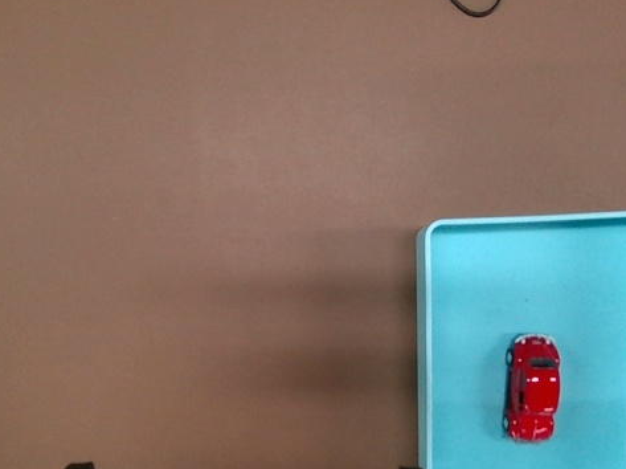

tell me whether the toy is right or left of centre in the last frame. Right
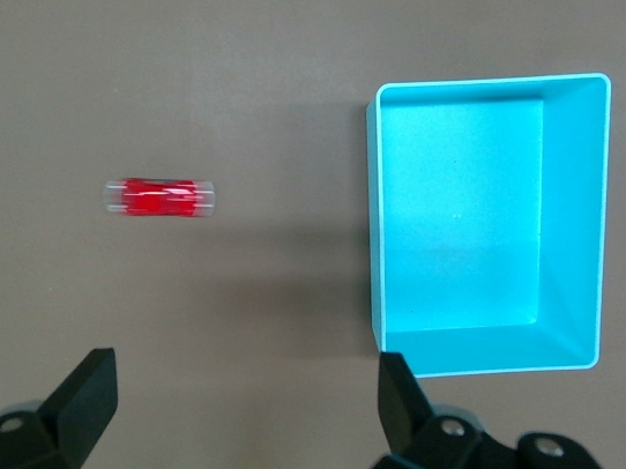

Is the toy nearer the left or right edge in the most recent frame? Left
